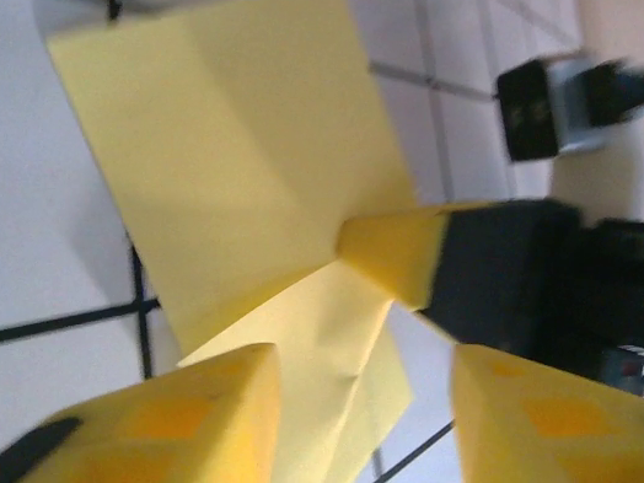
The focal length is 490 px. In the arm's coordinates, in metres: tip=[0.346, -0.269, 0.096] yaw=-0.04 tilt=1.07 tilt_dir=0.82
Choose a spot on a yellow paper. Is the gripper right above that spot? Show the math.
Yellow paper: pixel (232, 117)
Where the gripper would land: (141, 350)
Gap right in the image ≈ 0.021 m
Gap up in the image ≈ 0.082 m
Image right, in the arm's axes = (cos(yaw), sin(yaw)) = (cos(-0.04), sin(-0.04)) = (0.999, -0.040)
Image up, in the arm's axes = (-sin(yaw), cos(yaw)) = (0.040, 0.999)
Move = gap right * image right + gap up * image up = 0.021 * (0.999, -0.040) + 0.082 * (0.040, 0.999) = (0.024, 0.081) m
New position = tip + move = (0.346, -0.269) + (0.024, 0.081) = (0.370, -0.188) m
Distance to move = sqrt(0.024^2 + 0.081^2) = 0.084 m
Lined up (within 0.02 m)? 0.084 >= 0.02, so no
